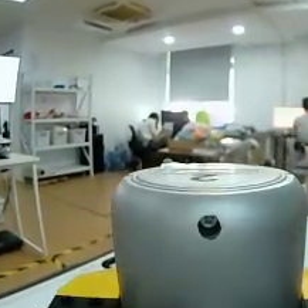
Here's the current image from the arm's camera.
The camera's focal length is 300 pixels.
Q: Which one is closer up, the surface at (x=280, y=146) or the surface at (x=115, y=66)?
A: The surface at (x=280, y=146).
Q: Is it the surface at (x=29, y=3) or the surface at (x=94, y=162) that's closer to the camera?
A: The surface at (x=29, y=3).
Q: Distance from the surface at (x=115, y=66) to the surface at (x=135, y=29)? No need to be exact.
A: Approximately 0.9 m.
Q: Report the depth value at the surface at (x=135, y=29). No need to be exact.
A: Approximately 5.1 m.
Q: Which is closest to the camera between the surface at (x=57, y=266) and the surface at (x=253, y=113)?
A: The surface at (x=57, y=266).
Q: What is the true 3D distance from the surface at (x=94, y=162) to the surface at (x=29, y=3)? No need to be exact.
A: Approximately 3.0 m.
